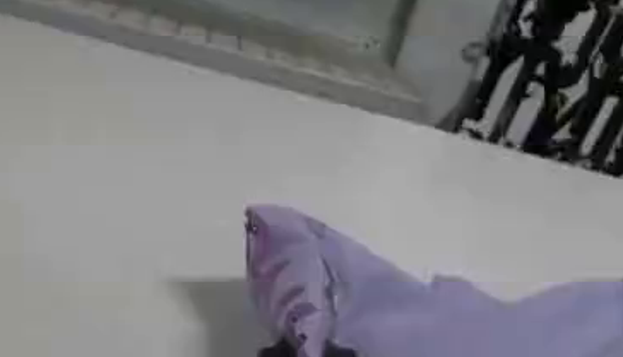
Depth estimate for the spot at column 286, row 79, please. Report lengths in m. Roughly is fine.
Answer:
1.03
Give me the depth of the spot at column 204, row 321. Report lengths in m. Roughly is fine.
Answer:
0.25
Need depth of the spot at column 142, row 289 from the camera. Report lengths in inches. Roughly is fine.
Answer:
10
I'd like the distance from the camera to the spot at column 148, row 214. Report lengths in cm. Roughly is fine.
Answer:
32
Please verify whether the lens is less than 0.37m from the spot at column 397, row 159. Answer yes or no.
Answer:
no
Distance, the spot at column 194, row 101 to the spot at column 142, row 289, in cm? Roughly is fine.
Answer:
29
